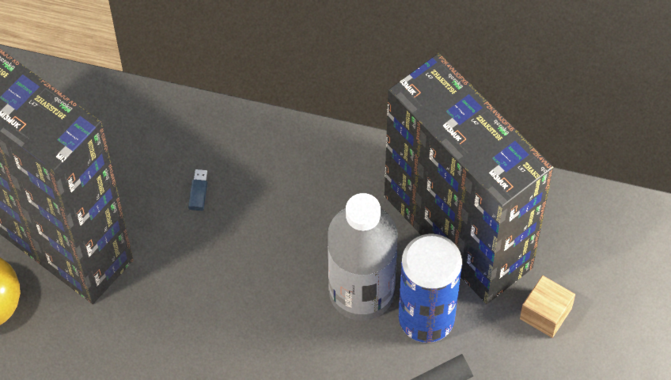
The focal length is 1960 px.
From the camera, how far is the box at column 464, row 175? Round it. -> 1.7 metres.
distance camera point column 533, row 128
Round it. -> 2.4 metres.
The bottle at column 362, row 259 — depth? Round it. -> 1.7 metres.
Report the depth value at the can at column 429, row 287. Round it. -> 1.7 metres.
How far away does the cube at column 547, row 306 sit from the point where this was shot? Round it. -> 1.8 metres.
